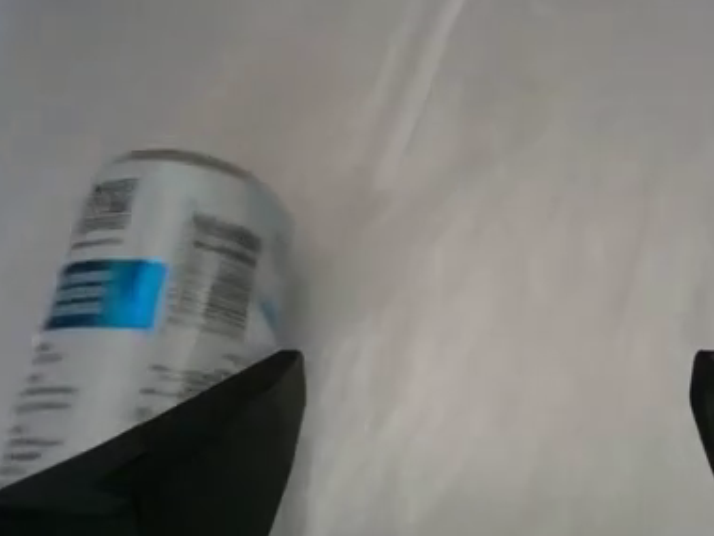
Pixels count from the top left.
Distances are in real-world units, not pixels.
Input: Any idea how far the spot at (185, 407) is from the spot at (570, 412)? Round it.
Output: Approximately 12 cm.
Input: Distance of the spot at (299, 318) from the lens? Round it.
Output: Approximately 20 cm.
Input: Report the depth value at the spot at (570, 412). Round it.
Output: Approximately 17 cm.
Input: Which is closer to the camera if you compare the spot at (372, 290) and the spot at (324, 61)?
Output: The spot at (372, 290).
Input: If you measured straight from the spot at (372, 290) to the spot at (324, 61) with a ruler, what would you get? Round it.
Output: Approximately 10 cm.
Input: how far between the spot at (15, 145) and the spot at (230, 362)
Round it.
Output: Approximately 16 cm.
